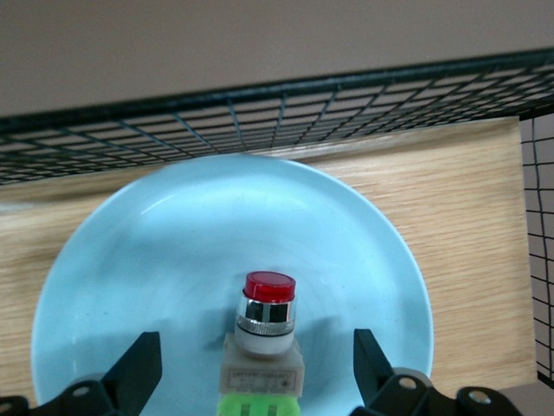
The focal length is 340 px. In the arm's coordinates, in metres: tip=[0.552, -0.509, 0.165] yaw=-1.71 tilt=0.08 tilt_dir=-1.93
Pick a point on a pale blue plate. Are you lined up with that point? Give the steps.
Pale blue plate: pixel (156, 260)
Spot straight below the gripper: (258, 338)
Offset right in the picture ~ -0.050 m
Offset up in the picture ~ 0.038 m
Picture right, in the arm's axes = (cos(yaw), sin(yaw)) = (cos(-1.71), sin(-1.71)) = (-0.139, -0.990)
Picture up, in the arm's axes = (-sin(yaw), cos(yaw)) = (0.990, -0.139)
Move = offset right * picture right + offset up * picture up = -0.050 * (-0.139, -0.990) + 0.038 * (0.990, -0.139) = (0.045, 0.044) m
Goal = tip + move = (0.552, -0.509) + (0.045, 0.044) = (0.597, -0.465) m
Distance to move = sqrt(0.045**2 + 0.044**2) = 0.063 m
Lined up (within 0.02 m)? 0.063 >= 0.02, so no
